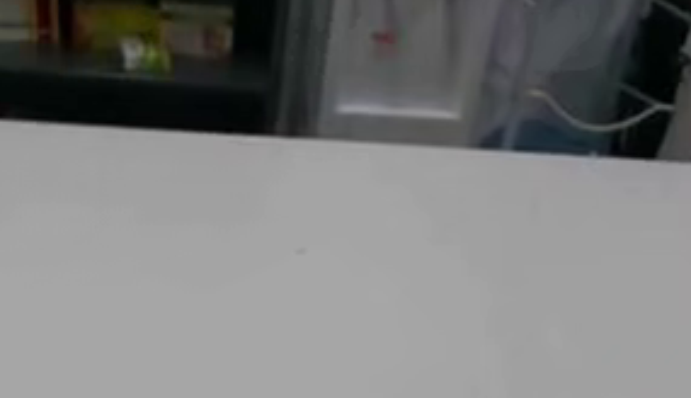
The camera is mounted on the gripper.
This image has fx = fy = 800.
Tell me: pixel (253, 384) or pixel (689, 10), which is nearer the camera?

Going with pixel (253, 384).

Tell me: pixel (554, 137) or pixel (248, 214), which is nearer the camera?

Going with pixel (248, 214).

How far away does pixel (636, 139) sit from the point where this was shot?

About 5.8 ft.

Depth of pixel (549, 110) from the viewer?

The camera is 6.4 ft from pixel (549, 110).

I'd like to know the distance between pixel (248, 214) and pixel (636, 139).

I'd say 5.1 ft.

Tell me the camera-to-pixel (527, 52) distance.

6.2 ft.

